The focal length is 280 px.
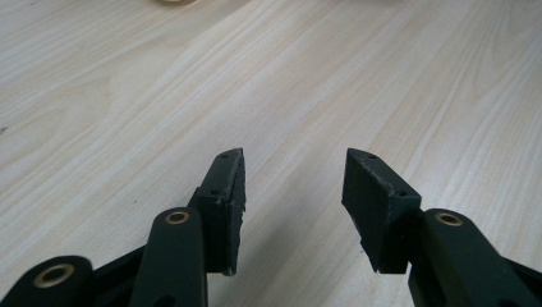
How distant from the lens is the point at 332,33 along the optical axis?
0.198 m

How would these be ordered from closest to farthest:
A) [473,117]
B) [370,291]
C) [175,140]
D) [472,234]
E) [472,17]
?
[472,234] → [370,291] → [175,140] → [473,117] → [472,17]

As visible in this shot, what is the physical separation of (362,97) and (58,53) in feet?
0.637

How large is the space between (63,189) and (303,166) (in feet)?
0.401

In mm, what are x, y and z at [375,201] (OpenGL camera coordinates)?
(30, -14, -80)

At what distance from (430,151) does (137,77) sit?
18.1 cm

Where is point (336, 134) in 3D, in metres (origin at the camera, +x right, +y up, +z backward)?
(0.038, 0.011, -0.162)

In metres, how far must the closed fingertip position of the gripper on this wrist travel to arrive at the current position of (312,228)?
0.039

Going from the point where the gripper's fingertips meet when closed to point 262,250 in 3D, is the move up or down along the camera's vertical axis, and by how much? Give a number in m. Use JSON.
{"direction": "down", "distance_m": 0.038}

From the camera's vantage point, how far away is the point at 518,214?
14.7cm

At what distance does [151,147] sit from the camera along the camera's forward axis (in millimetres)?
150

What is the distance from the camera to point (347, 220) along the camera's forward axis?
0.140 meters

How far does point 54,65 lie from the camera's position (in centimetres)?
16.9

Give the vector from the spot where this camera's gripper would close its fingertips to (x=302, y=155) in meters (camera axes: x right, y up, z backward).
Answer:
(0.008, 0.007, -0.041)

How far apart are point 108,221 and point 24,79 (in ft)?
0.352

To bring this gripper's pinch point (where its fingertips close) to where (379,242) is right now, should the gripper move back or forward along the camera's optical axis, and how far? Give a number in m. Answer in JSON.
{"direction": "back", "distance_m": 0.036}

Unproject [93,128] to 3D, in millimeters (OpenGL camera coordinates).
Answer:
(-98, 14, -153)

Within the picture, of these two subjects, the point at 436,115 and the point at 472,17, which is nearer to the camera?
the point at 436,115

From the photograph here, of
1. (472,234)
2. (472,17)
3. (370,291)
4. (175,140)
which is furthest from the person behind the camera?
(472,17)

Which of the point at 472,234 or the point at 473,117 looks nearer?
the point at 472,234

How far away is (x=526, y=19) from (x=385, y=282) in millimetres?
241

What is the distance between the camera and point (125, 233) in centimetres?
13.0

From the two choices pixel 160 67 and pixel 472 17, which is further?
pixel 472 17

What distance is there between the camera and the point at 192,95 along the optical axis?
167 millimetres

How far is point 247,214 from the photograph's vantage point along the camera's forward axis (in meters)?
0.138

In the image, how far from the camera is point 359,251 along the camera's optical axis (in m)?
0.134

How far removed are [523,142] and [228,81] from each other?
18.4cm
